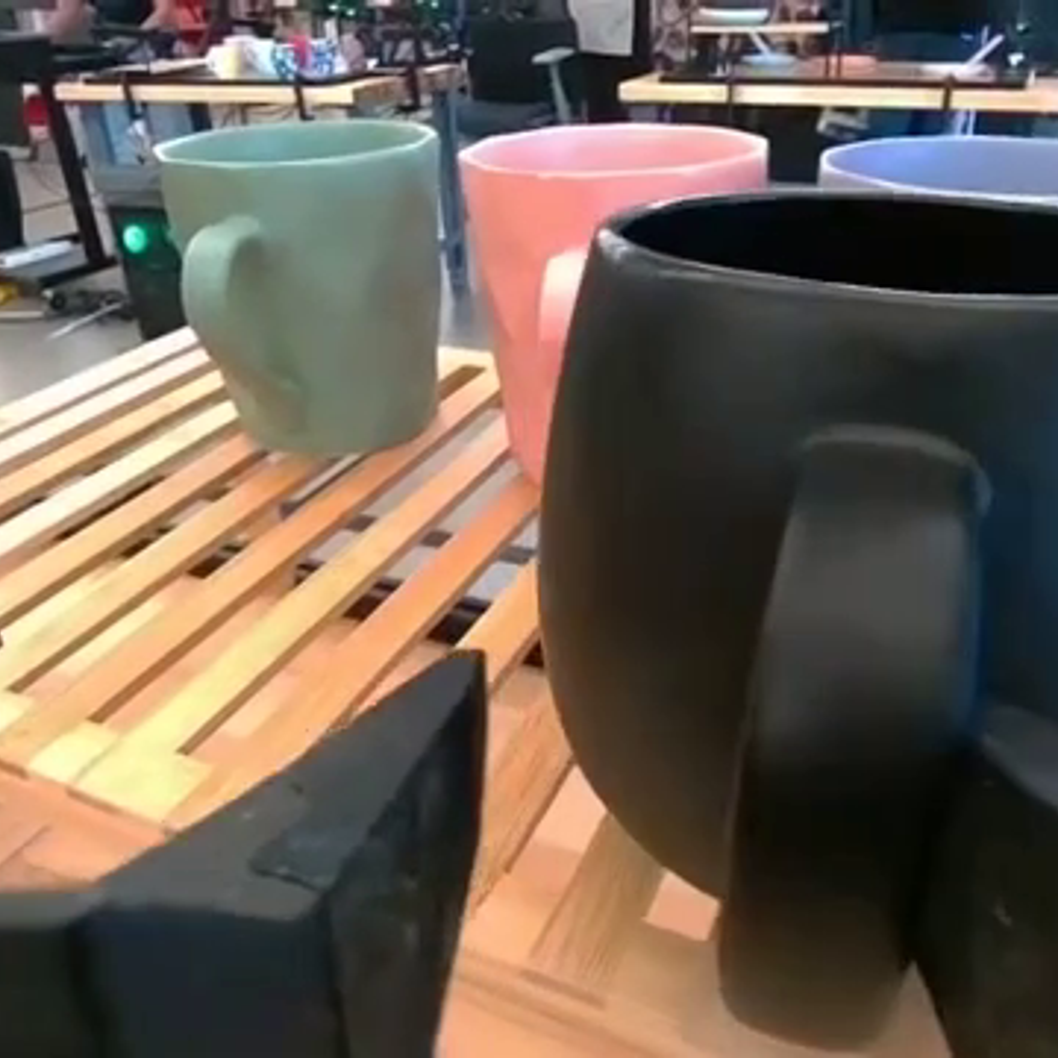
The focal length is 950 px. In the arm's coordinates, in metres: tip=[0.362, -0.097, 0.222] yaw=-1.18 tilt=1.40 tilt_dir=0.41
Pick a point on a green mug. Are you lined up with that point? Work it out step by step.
Green mug: at (304, 195)
Where the gripper would land if it went straight down: (678, 690)
Gap right in the image ~ -0.092 m
Gap up in the image ~ 0.200 m
Image right, in the arm's axes = (cos(yaw), sin(yaw)) = (cos(-1.18), sin(-1.18)) = (0.381, -0.925)
Image up, in the arm's axes = (-sin(yaw), cos(yaw)) = (0.925, 0.381)
Move = gap right * image right + gap up * image up = -0.092 * (0.381, -0.925) + 0.200 * (0.925, 0.381) = (0.150, 0.161) m
Goal = tip + move = (0.362, -0.097) + (0.150, 0.161) = (0.512, 0.064) m
Length of the move = sqrt(0.150**2 + 0.161**2) = 0.220 m
Lined up (within 0.02 m)? 0.220 >= 0.02, so no
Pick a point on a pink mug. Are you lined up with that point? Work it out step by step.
Pink mug: at (551, 177)
Where the gripper would land if it went straight down: (678, 690)
Gap right in the image ~ -0.018 m
Gap up in the image ~ 0.164 m
Image right, in the arm's axes = (cos(yaw), sin(yaw)) = (cos(-1.18), sin(-1.18)) = (0.381, -0.925)
Image up, in the arm's axes = (-sin(yaw), cos(yaw)) = (0.925, 0.381)
Move = gap right * image right + gap up * image up = -0.018 * (0.381, -0.925) + 0.164 * (0.925, 0.381) = (0.145, 0.079) m
Goal = tip + move = (0.362, -0.097) + (0.145, 0.079) = (0.507, -0.018) m
Length of the move = sqrt(0.145**2 + 0.079**2) = 0.165 m
Lined up (within 0.02 m)? 0.165 >= 0.02, so no
